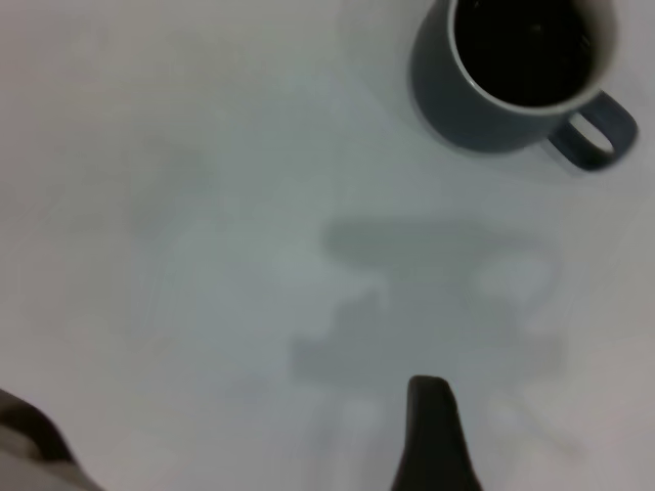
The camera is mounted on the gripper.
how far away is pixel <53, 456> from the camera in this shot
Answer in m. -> About 0.363 m from the camera.
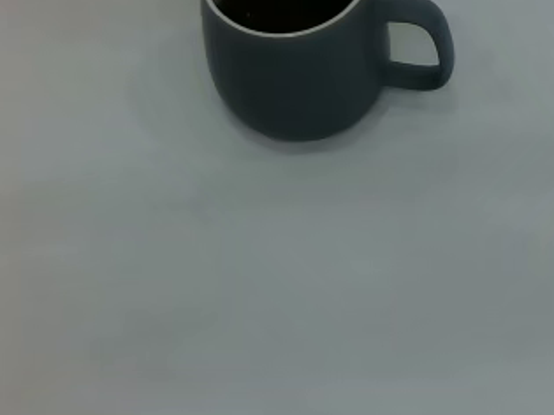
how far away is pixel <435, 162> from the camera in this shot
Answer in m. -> About 0.555 m from the camera.
